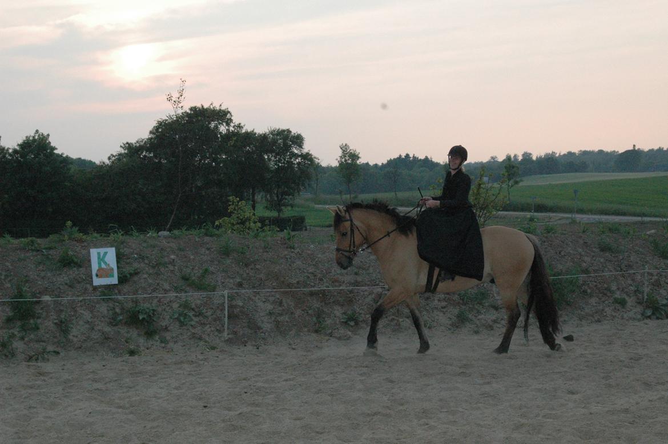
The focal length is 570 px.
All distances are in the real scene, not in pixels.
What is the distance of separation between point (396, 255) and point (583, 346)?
3.51m

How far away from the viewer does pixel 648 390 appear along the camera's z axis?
6688 millimetres

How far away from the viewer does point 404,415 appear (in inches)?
234

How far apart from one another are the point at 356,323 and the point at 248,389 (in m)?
3.80

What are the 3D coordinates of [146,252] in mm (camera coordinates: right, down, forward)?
(-3641, 593, 11031)

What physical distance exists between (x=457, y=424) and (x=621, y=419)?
5.34 feet

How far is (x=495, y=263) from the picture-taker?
8.34 meters

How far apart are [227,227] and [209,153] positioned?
1564 centimetres

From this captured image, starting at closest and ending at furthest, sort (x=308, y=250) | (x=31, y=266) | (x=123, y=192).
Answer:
1. (x=31, y=266)
2. (x=308, y=250)
3. (x=123, y=192)

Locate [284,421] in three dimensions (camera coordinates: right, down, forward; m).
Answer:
(-0.50, 2.03, 5.79)

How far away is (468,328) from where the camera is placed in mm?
10617

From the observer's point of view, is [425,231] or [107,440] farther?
[425,231]

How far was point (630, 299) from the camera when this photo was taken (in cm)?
1191

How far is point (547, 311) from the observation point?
8.49m

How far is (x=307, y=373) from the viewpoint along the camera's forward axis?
7.67 m

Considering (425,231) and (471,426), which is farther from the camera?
(425,231)

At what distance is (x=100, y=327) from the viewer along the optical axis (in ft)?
30.5

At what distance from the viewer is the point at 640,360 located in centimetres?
805

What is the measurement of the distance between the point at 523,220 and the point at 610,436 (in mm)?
41436

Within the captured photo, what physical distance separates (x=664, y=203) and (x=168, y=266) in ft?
211

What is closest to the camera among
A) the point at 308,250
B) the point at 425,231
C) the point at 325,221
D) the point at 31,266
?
the point at 425,231

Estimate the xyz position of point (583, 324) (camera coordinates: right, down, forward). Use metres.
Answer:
(4.83, 1.98, 10.98)

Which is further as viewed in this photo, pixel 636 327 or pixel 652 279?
pixel 652 279
